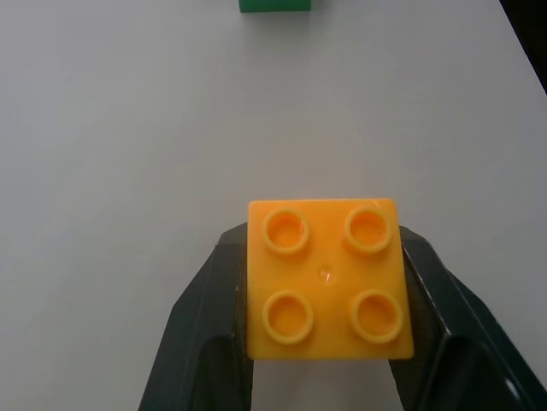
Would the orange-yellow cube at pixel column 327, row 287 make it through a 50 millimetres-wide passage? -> yes
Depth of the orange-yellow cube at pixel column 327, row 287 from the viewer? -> 7 centimetres
